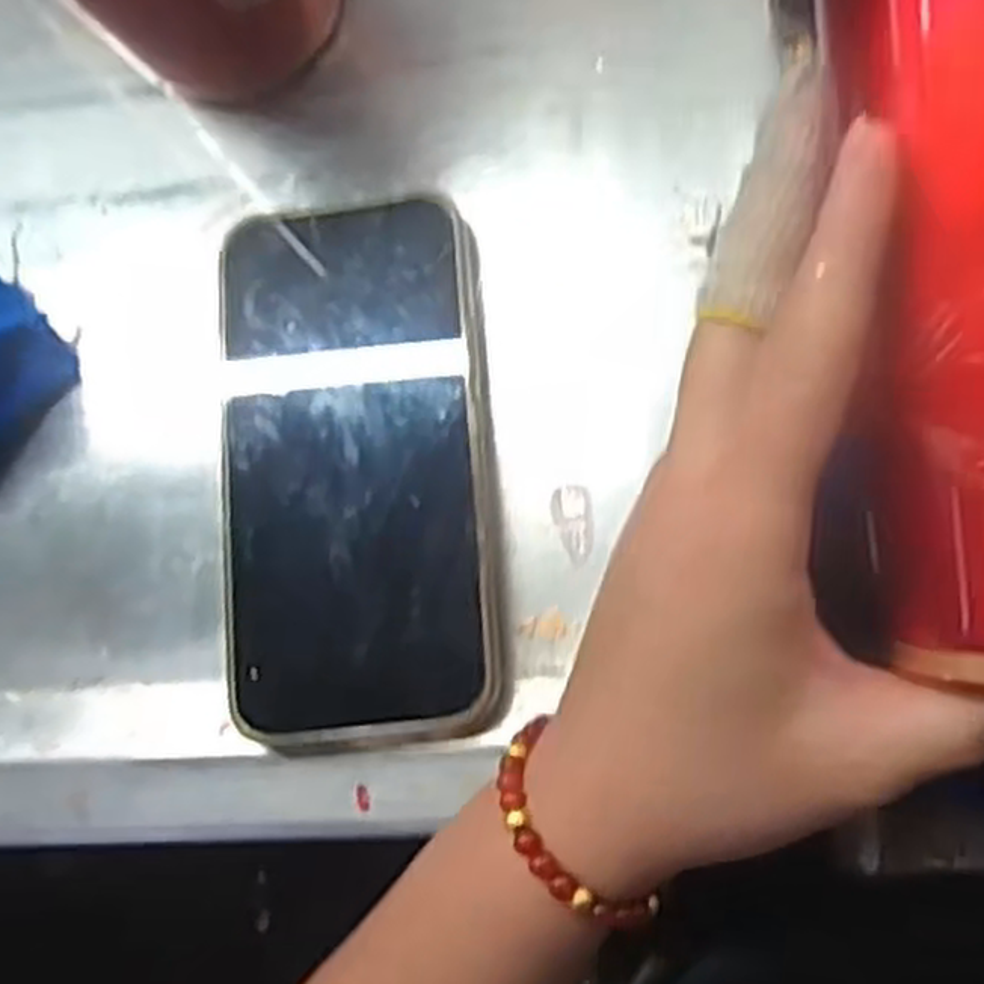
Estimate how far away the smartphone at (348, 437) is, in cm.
33.2
